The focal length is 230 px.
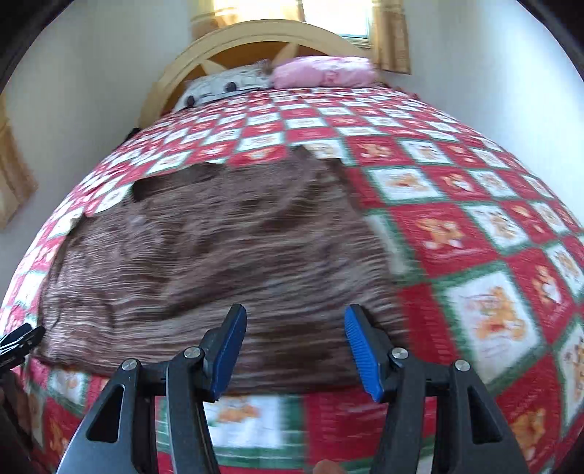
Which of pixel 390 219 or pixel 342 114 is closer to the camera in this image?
pixel 390 219

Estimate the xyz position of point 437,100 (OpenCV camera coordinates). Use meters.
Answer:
(1.268, -1.333, 1.344)

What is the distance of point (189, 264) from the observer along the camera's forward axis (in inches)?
6.75

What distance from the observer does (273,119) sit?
0.482 metres

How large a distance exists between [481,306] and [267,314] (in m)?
0.146

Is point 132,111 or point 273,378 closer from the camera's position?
point 273,378

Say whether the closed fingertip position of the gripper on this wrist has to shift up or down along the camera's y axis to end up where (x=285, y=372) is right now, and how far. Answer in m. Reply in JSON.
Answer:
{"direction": "down", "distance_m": 0.027}

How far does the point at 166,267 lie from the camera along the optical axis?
17.3cm

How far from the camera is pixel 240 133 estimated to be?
42.8cm

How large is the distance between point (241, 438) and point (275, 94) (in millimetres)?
1080

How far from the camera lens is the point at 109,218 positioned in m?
0.250

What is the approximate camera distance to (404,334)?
10.0cm

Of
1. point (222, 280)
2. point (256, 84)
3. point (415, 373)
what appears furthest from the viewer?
point (256, 84)

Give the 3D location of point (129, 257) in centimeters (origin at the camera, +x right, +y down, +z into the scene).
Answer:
(-16.9, 0.7, 18.5)

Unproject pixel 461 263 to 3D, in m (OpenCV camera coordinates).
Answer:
(0.132, 0.010, 0.141)

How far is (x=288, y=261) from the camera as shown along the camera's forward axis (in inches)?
6.20

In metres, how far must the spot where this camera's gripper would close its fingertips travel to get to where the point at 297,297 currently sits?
0.010

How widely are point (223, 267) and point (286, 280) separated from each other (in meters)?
0.052

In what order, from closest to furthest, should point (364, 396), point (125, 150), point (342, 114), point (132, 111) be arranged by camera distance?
point (364, 396) → point (342, 114) → point (125, 150) → point (132, 111)

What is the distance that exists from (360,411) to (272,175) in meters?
0.237

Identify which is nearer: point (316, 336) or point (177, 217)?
point (316, 336)

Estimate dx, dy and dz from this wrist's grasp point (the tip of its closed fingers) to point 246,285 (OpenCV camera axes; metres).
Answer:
(-0.034, -0.013, 0.020)

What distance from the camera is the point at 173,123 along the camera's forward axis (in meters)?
0.790

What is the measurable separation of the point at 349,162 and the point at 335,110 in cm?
34.1

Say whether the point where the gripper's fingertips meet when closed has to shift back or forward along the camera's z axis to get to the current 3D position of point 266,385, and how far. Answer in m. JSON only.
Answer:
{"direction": "back", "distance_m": 0.028}

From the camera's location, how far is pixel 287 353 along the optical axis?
0.367 ft

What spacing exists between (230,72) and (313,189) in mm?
1369
